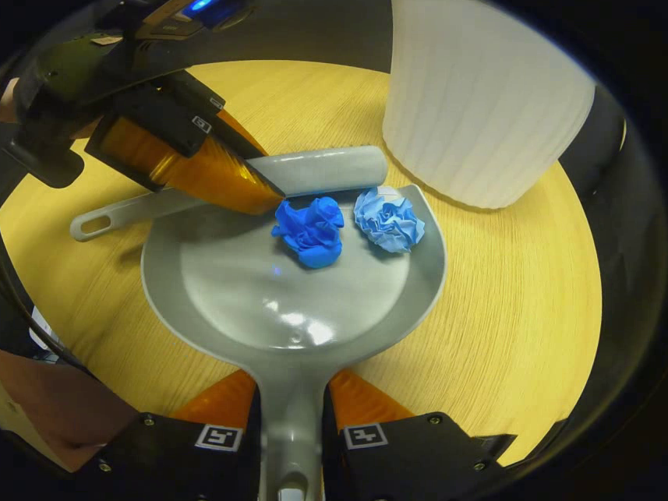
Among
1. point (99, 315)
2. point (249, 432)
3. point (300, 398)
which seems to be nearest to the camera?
point (249, 432)

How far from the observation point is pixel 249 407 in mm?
85

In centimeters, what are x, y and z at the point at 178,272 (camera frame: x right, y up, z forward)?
(-11.1, -1.8, 15.4)

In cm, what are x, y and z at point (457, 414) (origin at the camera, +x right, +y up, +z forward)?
(11.3, -15.1, 14.7)

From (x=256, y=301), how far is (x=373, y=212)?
4.31 inches

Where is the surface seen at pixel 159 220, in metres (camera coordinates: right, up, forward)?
(-0.126, 0.027, 0.148)

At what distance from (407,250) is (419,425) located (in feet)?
0.42

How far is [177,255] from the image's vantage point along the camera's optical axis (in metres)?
0.16

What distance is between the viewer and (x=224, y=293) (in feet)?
0.53

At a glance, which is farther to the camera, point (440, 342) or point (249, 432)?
point (440, 342)

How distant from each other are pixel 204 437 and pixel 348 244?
16.2cm

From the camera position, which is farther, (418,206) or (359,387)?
(418,206)

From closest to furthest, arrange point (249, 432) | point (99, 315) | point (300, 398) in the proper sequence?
1. point (249, 432)
2. point (300, 398)
3. point (99, 315)

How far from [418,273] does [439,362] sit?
8.5 centimetres

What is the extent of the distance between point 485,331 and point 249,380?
194 mm

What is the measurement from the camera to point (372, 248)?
18.5 cm

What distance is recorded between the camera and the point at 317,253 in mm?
162

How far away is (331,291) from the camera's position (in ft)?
0.56

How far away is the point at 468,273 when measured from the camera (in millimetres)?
207

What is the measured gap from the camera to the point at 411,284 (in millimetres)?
167

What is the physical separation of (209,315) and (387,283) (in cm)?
12.8

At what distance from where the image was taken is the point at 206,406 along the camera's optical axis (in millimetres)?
79
